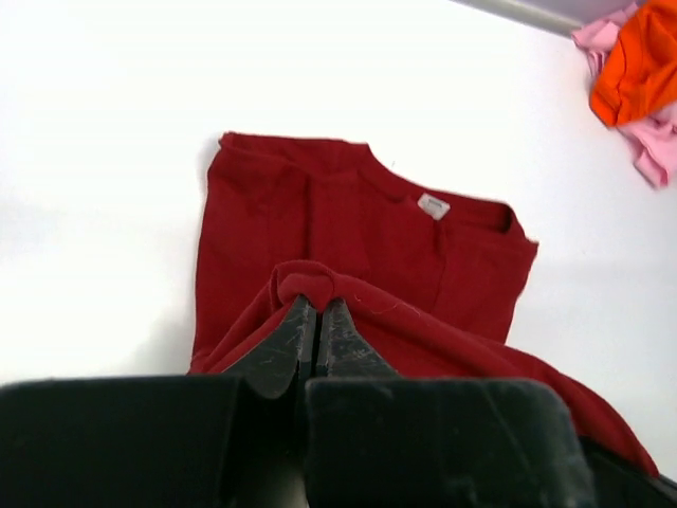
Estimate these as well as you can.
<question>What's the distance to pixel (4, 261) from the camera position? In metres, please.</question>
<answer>0.246 metres</answer>
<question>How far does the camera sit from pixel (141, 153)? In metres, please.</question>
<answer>0.287 metres</answer>
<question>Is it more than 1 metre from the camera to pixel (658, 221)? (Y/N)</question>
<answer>N</answer>
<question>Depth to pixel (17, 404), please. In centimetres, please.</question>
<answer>3.3 centimetres</answer>
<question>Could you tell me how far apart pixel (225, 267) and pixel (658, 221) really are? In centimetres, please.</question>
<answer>51.9 centimetres</answer>
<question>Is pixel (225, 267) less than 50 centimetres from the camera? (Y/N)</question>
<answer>Y</answer>
